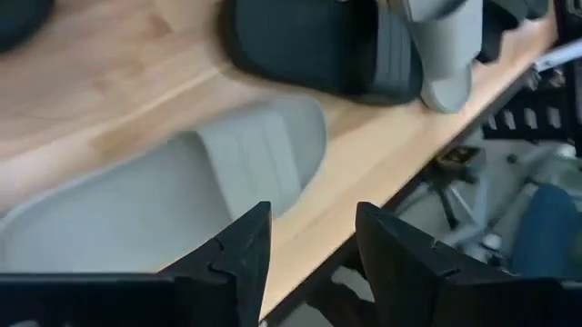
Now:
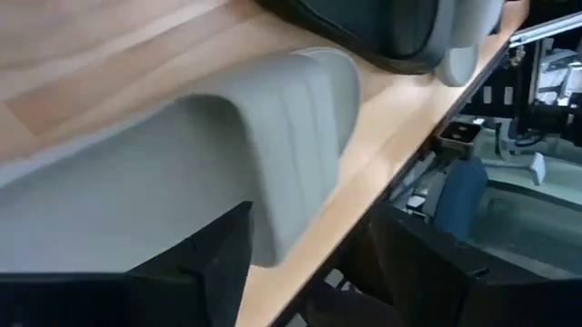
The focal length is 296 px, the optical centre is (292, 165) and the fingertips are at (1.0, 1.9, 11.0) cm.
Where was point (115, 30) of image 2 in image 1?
[147, 98]
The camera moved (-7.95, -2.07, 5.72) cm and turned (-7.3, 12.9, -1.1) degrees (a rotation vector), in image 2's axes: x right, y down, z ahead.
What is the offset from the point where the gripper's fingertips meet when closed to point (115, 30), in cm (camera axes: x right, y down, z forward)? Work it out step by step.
In image 1: (147, 98)
Lens distortion: small
With the camera's turn undone = (147, 98) rotated by (7.3, -12.9, 1.1) degrees = (45, 38)
Disparity in x = 45 - 115 = -70 px
Pixels from centre = 45 - 292 = -247 px
Depth = (focal length * move right - pixels from centre * move ahead) / disparity = (296 * (-7.95) - (-247) * 5.72) / (-70) = (-2353.2 - (-1412.84)) / (-70) = -940.36 / (-70) = 13.4 cm
Right of the camera ≈ -8.2 cm
Down from the camera ≈ -6.2 cm
Offset = (right, down, depth) - fingertips = (-8.2, -6.2, 13.4) - (1.0, 1.9, 11.0) = (-9.2, -8.1, 2.4) cm
Would closing now pinch that exact spot? no
